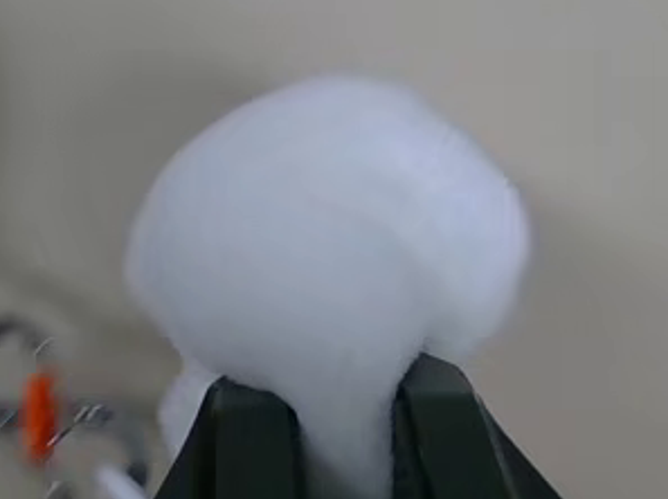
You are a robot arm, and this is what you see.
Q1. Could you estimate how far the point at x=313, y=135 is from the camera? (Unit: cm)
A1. roughly 9.5 centimeters

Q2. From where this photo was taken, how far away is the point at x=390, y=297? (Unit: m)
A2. roughly 0.082 meters

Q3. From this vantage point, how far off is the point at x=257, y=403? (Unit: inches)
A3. roughly 2.9 inches

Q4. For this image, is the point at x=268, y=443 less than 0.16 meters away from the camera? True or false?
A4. true

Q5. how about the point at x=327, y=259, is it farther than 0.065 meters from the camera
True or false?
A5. true

